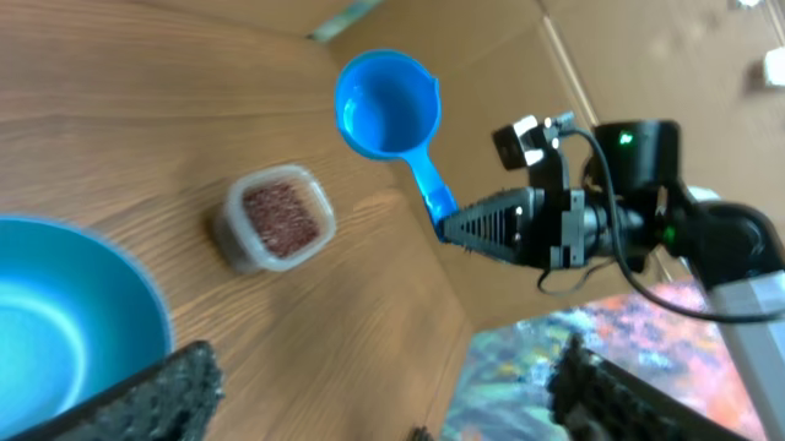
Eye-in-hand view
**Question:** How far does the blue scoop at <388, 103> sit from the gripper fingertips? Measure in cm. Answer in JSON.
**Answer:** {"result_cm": 29.9}

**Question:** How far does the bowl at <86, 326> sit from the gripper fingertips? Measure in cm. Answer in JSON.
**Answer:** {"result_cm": 30.2}

